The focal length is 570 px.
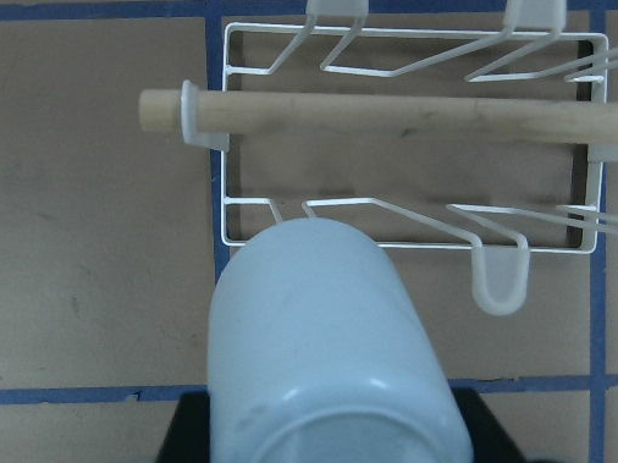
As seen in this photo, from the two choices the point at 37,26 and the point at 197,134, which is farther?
the point at 37,26

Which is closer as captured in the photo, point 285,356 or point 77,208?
point 285,356

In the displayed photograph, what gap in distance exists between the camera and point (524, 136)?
0.183 metres

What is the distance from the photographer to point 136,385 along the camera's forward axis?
36.2 cm

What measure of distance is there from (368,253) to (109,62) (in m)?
0.236

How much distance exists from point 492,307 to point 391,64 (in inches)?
7.68

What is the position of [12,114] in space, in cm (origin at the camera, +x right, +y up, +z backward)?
(-18.2, 7.2, -34.0)

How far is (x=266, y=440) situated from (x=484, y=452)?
48 mm

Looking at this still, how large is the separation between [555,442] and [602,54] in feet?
0.814

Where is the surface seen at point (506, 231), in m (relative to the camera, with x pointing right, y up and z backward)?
(0.124, 0.000, -0.363)

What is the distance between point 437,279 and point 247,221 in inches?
4.96

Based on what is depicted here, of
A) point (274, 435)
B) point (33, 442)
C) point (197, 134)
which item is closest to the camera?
point (274, 435)

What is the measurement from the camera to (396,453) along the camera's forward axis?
0.426 ft

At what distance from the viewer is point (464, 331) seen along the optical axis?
37.0 centimetres

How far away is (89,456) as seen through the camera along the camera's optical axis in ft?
1.199

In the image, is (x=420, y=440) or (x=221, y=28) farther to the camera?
(x=221, y=28)

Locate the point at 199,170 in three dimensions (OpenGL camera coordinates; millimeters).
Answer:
(-68, 38, -350)

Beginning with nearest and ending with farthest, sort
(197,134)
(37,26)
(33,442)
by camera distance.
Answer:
(197,134)
(37,26)
(33,442)

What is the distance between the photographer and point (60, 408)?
0.361 meters

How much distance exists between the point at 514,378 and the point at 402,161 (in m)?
0.158

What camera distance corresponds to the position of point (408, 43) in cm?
34.8

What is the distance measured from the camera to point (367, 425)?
5.02 inches

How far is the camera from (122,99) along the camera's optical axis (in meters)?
0.343
